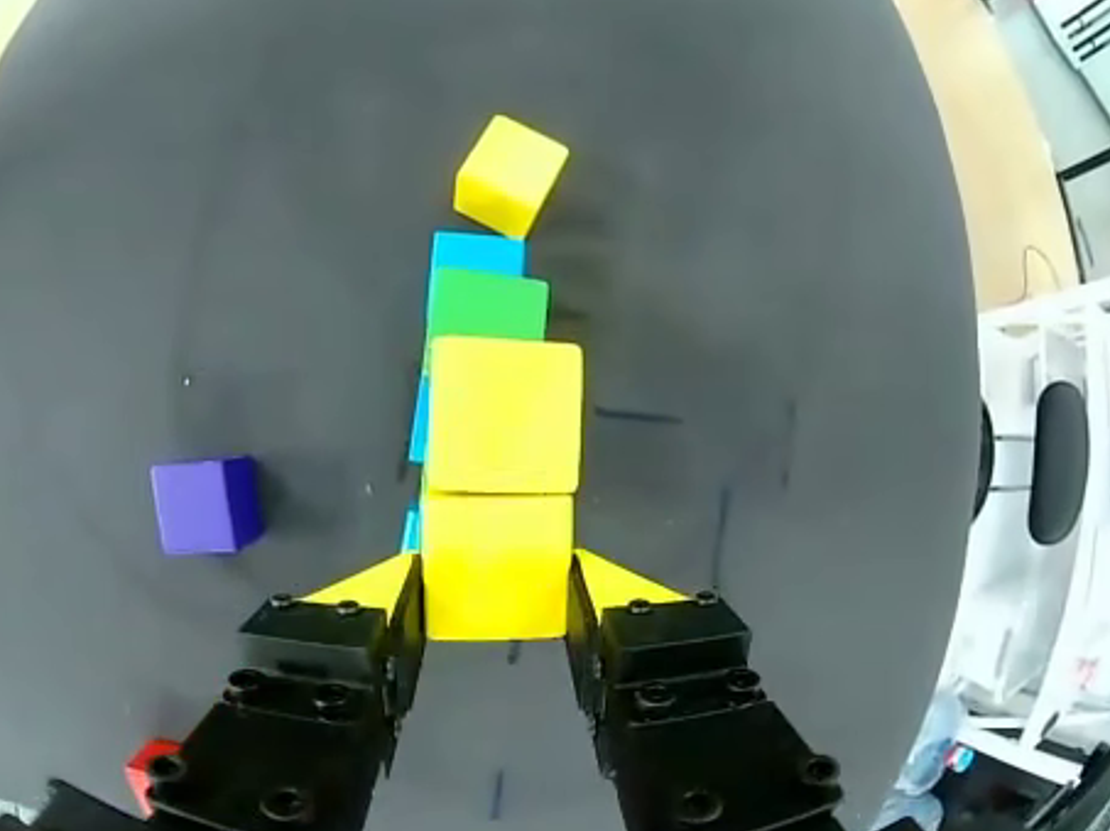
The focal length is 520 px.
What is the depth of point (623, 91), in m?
0.214
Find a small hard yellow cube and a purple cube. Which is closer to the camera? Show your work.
Small hard yellow cube: at (493, 552), depth ≈ 9.8 cm
Purple cube: at (207, 498), depth ≈ 14.1 cm
Comparison: 9.8 < 14.1
Closer to the camera: small hard yellow cube
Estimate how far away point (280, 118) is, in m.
0.189
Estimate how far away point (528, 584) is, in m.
0.097
